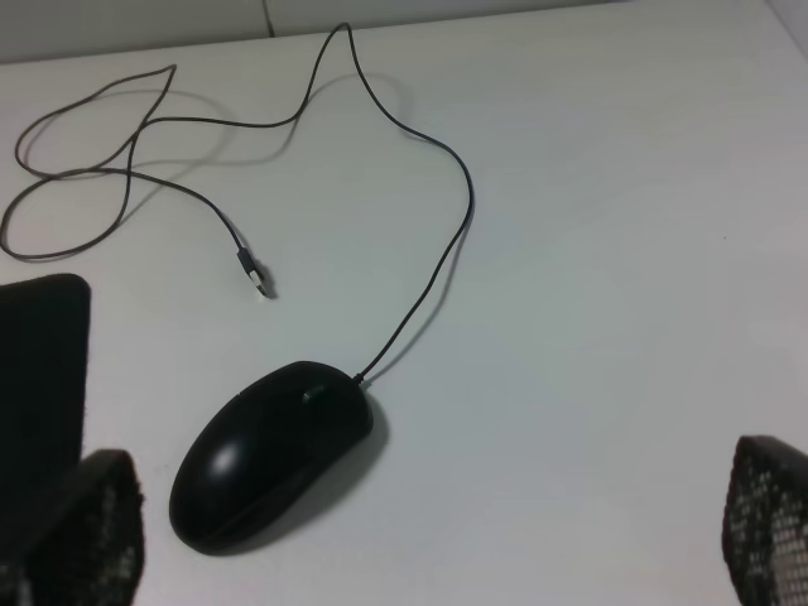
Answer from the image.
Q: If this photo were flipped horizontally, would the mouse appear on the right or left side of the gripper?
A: right
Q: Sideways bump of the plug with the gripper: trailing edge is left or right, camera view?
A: right
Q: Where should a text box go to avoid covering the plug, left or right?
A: right
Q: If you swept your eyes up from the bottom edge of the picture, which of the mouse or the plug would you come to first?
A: the mouse
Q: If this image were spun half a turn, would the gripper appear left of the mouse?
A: yes
